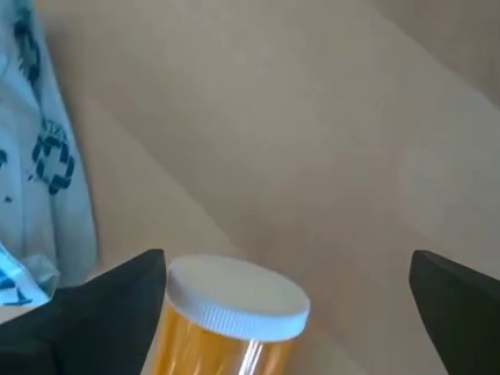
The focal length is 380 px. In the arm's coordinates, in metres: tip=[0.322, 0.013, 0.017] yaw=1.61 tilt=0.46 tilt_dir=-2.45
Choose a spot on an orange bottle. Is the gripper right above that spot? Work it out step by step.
Orange bottle: pixel (224, 337)
Going straight down, the gripper lands at: (309, 260)
Error right in the picture ~ -0.016 m
Error up in the picture ~ -0.015 m
Picture right, in the arm's axes = (cos(yaw), sin(yaw)) = (cos(1.61), sin(1.61)) = (-0.039, 0.999)
Picture up, in the arm's axes = (-sin(yaw), cos(yaw)) = (-0.999, -0.039)
Move = error right * picture right + error up * picture up = -0.016 * (-0.039, 0.999) + (-0.015) * (-0.999, -0.039) = (0.016, -0.015) m
New position = tip + move = (0.322, 0.013) + (0.016, -0.015) = (0.338, -0.002) m
Distance to move = sqrt(0.016**2 + (-0.015)**2) = 0.022 m
Lined up (within 0.02 m)? 0.022 >= 0.02, so no
